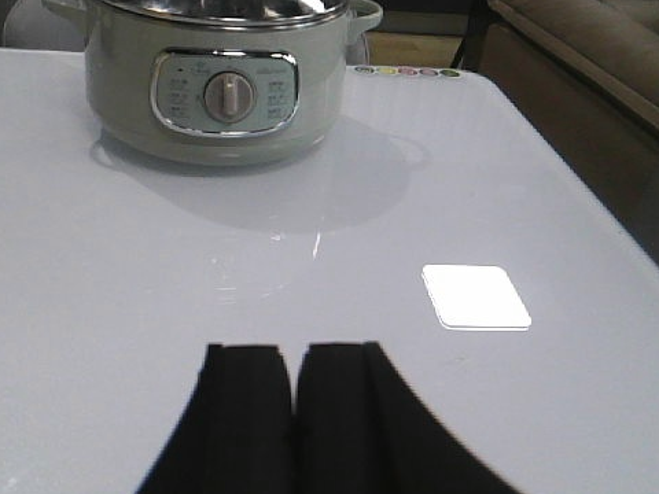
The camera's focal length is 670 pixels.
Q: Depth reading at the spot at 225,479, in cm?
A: 8
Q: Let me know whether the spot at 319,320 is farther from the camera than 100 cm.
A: no
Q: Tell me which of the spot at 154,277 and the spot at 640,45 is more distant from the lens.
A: spot at 640,45
